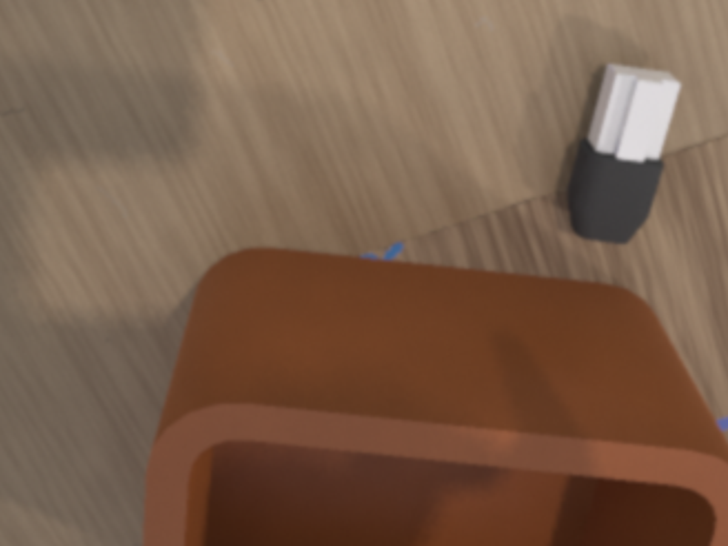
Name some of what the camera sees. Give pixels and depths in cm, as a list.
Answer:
- plug (622, 154): 18.4 cm

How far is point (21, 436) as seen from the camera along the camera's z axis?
0.226 metres

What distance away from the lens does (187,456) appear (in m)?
0.161

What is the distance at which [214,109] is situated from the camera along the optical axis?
191 mm

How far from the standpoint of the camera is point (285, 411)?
157 millimetres

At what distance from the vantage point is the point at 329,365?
169mm

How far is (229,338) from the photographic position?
0.569 feet

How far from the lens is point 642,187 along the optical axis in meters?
0.187

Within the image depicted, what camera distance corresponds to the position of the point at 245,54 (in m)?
0.186
